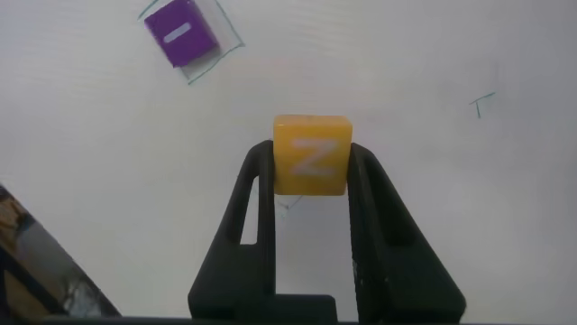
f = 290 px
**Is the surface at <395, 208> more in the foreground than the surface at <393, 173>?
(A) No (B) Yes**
(B) Yes

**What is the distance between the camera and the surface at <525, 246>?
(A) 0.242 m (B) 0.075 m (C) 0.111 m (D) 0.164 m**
(A) 0.242 m

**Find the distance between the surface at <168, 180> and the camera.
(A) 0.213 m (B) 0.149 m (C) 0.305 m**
(A) 0.213 m

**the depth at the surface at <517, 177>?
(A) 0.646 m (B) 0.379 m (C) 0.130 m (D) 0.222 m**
(D) 0.222 m

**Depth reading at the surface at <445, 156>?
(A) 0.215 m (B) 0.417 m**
(A) 0.215 m

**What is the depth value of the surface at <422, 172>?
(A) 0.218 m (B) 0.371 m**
(A) 0.218 m

